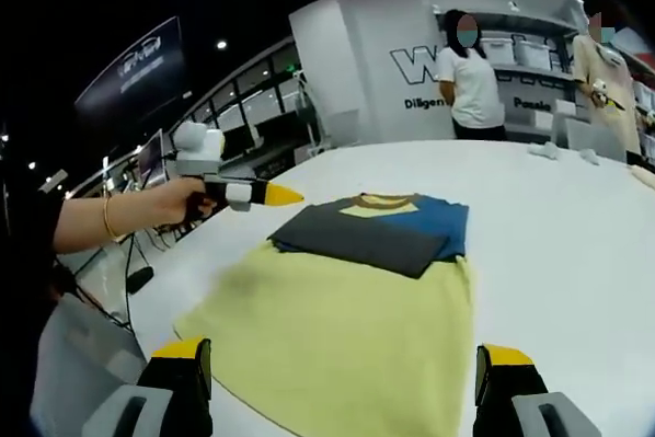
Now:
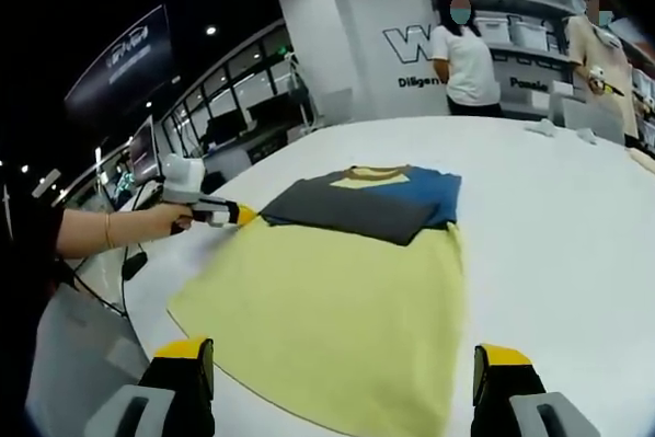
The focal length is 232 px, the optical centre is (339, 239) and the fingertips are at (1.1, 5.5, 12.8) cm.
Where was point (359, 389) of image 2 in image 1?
[367, 415]
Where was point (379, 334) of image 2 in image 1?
[389, 364]
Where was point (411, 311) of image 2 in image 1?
[421, 343]
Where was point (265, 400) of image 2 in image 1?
[270, 420]
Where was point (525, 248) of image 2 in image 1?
[530, 278]
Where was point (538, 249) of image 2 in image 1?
[542, 278]
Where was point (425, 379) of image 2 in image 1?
[433, 407]
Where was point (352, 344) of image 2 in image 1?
[362, 373]
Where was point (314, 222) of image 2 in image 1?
[325, 251]
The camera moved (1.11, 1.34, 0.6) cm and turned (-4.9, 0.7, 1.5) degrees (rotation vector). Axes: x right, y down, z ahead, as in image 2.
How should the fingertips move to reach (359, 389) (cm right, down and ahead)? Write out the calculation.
Match in image 1: (367, 415)
Lens distortion: too large to triangulate
Depth: about 14.4 cm
Right of the camera: about 1.5 cm
Down from the camera: about 11.0 cm
Offset = (right, down, depth) - fingertips = (1.5, 11.0, 14.4) - (1.1, 5.5, 12.8) = (0.4, 5.5, 1.6) cm
Between the fingers? no
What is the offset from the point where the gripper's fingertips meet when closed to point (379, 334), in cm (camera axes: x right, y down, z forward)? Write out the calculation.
Match in image 1: (389, 364)
Lens distortion: too large to triangulate
Depth: about 17.9 cm
Right of the camera: about 3.3 cm
Down from the camera: about 7.9 cm
Offset = (right, down, depth) - fingertips = (3.3, 7.9, 17.9) - (1.1, 5.5, 12.8) = (2.2, 2.4, 5.1) cm
Between the fingers? no
